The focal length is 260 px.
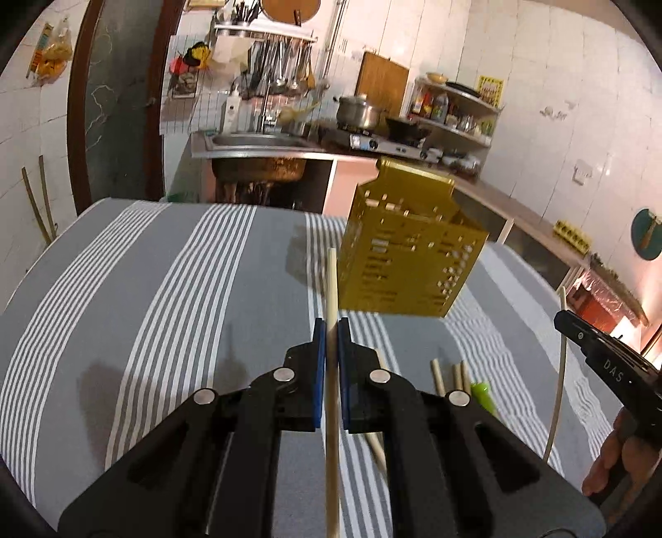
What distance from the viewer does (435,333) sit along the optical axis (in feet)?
0.953

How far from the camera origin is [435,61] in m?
1.536

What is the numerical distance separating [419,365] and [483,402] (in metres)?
0.087

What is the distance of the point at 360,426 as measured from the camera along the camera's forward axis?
0.062 m

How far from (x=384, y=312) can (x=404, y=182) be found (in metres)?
0.160

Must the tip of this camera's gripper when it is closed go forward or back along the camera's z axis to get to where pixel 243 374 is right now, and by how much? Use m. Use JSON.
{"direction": "forward", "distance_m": 0.072}

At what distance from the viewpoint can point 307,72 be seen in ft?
3.919

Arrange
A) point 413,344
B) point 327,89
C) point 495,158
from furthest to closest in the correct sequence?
point 495,158
point 327,89
point 413,344

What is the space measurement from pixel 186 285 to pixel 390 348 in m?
0.244

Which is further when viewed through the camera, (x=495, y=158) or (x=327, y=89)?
(x=495, y=158)

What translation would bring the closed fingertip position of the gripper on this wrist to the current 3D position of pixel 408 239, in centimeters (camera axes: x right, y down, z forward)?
(8.0, -5.9, 12.1)

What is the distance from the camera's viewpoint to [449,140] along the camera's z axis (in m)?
1.937

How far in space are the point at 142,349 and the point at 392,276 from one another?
0.892 feet

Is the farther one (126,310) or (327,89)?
(327,89)

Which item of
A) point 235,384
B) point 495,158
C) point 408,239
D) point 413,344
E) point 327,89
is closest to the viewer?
point 235,384

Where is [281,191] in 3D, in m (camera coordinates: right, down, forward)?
(-0.290, -0.431, 1.466)

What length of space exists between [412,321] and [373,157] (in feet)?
3.544

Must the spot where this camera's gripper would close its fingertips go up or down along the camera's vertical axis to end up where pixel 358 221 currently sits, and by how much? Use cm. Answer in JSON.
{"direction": "up", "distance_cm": 7.9}

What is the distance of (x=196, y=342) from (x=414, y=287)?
9.58 inches

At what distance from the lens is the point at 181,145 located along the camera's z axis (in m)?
1.168

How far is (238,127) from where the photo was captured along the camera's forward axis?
1.253 metres

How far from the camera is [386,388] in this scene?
0.069 m

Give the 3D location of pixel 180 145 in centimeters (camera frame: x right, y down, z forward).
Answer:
(-85.8, -67.2, 116.3)

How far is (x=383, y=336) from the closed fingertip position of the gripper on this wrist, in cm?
16.3

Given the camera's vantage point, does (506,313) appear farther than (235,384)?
Yes

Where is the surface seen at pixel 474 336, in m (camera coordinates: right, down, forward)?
(0.193, 0.097, 0.294)

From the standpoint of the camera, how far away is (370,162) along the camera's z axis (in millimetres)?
1173
